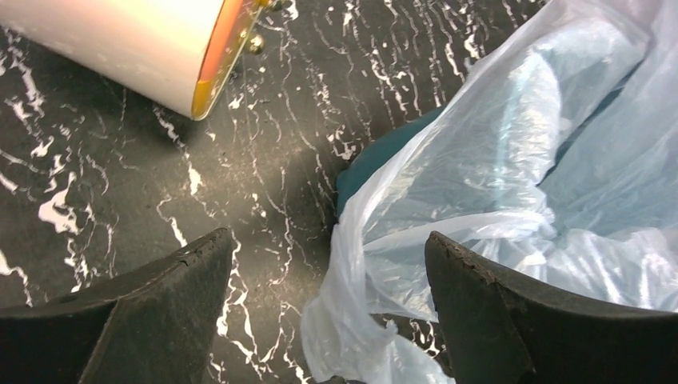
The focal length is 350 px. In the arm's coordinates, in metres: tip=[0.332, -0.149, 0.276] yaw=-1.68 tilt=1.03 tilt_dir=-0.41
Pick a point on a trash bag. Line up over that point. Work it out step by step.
Trash bag: at (457, 191)
Where the gripper would land: (226, 228)
Offset right in the image ≈ 0.082 m
Offset up in the image ≈ 0.023 m
Image right, in the arm's axes = (cos(yaw), sin(yaw)) = (cos(-1.68), sin(-1.68)) = (-0.109, -0.994)
Image up, in the arm's axes = (-sin(yaw), cos(yaw)) = (0.994, -0.109)
Move = offset right · image right + offset up · image up = 0.082 · (-0.109, -0.994) + 0.023 · (0.994, -0.109) = (0.014, -0.084) m
Target = tip + move = (0.332, -0.149) + (0.014, -0.084) = (0.346, -0.233) m
Distance to move = √(0.014² + (-0.084)²) = 0.085 m
Lined up before the move (within 0.02 m)? 0.085 ≥ 0.02, so no
